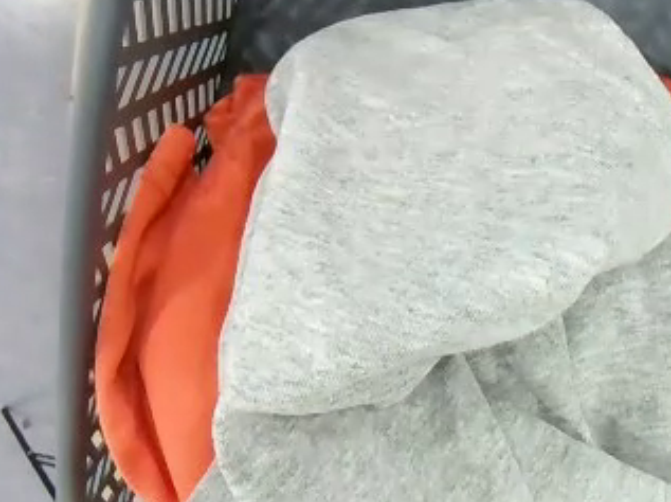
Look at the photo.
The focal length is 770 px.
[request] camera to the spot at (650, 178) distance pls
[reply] 16.5 cm
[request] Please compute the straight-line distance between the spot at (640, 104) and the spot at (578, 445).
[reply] 8.6 cm
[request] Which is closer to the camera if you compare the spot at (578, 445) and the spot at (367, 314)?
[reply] the spot at (367, 314)
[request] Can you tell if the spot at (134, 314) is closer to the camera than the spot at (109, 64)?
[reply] no
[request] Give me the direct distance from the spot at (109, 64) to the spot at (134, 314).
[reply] 7.5 cm
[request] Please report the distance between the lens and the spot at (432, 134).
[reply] 16.5 cm
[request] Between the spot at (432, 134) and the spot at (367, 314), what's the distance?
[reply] 4.4 cm
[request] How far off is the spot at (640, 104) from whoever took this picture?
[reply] 16.6 cm
